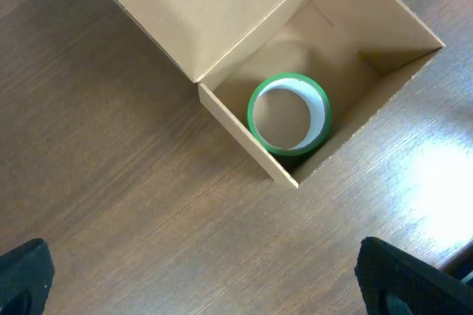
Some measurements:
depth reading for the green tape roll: 36 cm
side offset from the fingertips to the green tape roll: 9 cm right
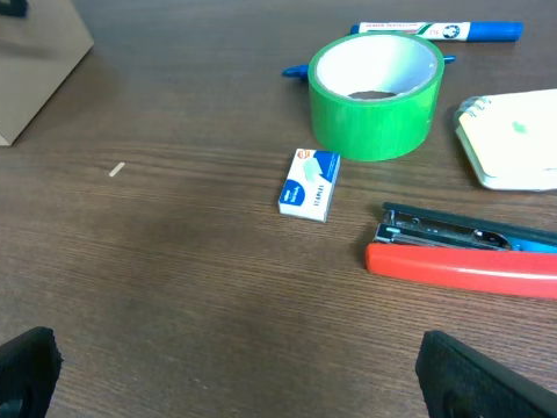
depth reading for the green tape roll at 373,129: 25 cm
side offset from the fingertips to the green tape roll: 9 cm right
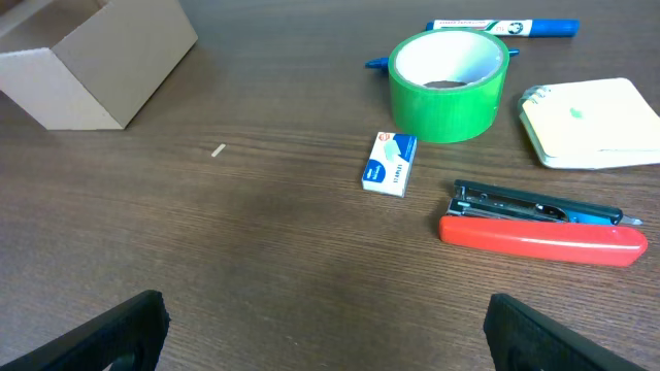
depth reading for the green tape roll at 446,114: 25 cm
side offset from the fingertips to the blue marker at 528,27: 20 cm right
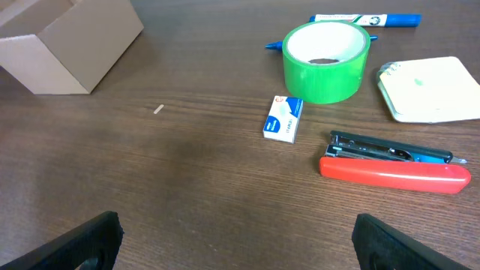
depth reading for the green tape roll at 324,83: 25 cm
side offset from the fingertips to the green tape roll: 9 cm right
